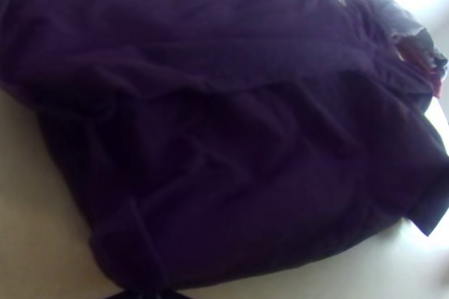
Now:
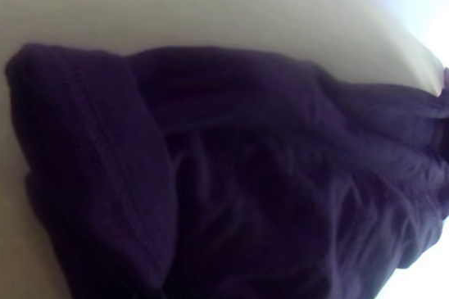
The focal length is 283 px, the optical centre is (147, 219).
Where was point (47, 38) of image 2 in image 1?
out of view
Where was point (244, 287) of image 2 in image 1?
[102, 24]
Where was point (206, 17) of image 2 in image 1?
out of view
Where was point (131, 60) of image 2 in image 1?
out of view
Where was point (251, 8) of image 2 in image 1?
out of view
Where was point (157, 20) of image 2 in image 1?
out of view
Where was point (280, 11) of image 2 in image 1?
out of view
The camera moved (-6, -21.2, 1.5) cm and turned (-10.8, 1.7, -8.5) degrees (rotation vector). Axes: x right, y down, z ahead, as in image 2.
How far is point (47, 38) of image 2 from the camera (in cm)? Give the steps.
Same point in image 1: out of view, so can't triangulate
Depth ≈ 10.7 cm
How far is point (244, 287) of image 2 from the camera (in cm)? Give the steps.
Same point in image 1: (102, 24)
Lens distortion: too large to triangulate
Depth ≈ 12.6 cm
